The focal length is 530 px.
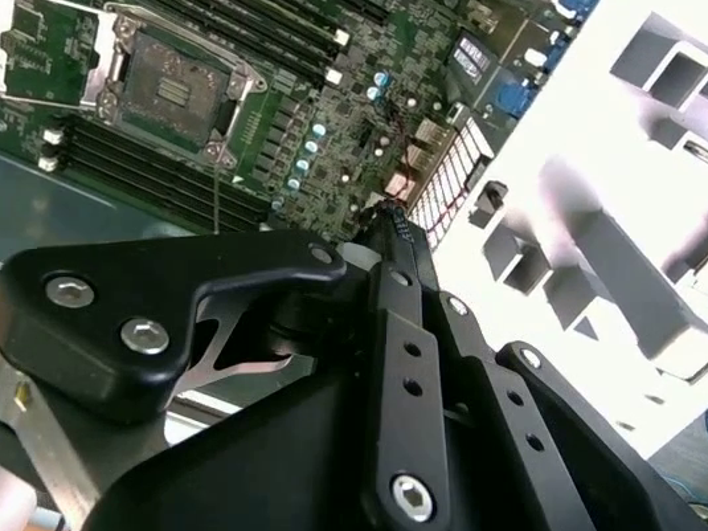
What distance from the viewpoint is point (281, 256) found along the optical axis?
0.110 metres

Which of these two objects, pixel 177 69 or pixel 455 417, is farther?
pixel 177 69

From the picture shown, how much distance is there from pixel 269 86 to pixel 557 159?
19.9cm

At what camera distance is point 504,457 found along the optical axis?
3.21 inches

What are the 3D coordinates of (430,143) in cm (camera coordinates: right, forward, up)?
(4.7, 32.6, 7.5)

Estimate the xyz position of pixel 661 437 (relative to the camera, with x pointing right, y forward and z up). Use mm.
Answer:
(298, 502, -167)

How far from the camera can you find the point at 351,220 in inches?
14.68

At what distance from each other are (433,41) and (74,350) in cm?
29.4

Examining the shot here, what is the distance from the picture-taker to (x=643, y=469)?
0.312 feet

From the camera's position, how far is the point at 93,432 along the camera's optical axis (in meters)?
0.071

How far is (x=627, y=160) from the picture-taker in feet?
1.178

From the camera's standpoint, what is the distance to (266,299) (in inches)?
4.29

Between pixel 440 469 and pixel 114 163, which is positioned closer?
pixel 440 469

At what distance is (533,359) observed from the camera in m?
0.121

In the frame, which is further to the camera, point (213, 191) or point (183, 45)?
point (213, 191)

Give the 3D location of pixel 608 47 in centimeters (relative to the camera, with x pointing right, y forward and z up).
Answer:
(8.3, 17.2, 7.1)

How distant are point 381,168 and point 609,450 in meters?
0.274

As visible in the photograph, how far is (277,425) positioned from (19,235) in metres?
0.296

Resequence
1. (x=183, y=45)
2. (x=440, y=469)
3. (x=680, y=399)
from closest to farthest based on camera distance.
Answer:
(x=440, y=469) → (x=183, y=45) → (x=680, y=399)

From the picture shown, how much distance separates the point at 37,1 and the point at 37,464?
0.328 meters

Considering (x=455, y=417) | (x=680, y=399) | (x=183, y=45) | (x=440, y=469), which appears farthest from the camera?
(x=680, y=399)

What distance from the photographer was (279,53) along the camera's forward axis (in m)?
0.317

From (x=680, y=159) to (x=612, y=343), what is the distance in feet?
0.533
